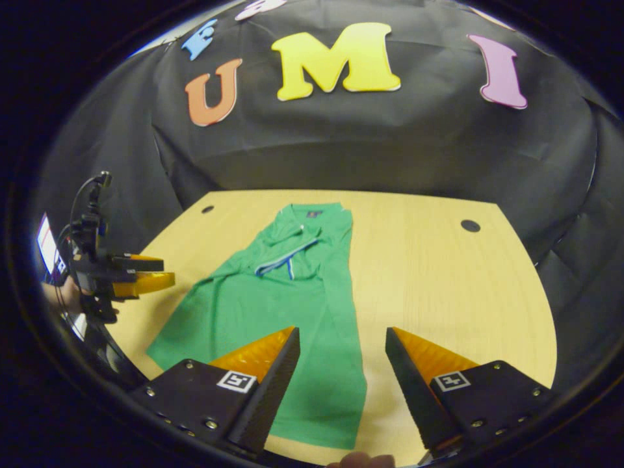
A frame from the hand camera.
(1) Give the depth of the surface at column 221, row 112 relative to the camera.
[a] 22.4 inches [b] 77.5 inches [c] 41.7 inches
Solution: a
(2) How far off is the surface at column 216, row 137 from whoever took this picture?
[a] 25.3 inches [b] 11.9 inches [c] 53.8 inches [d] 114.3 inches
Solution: a
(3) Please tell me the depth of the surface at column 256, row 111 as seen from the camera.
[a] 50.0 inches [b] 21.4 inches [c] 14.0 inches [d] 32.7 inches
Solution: b
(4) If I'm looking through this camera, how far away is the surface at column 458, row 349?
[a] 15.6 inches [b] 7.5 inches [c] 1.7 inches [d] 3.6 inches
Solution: b
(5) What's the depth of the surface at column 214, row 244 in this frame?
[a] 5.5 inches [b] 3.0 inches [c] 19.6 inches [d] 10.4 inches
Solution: c
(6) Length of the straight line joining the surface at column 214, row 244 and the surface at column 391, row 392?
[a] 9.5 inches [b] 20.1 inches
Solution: b
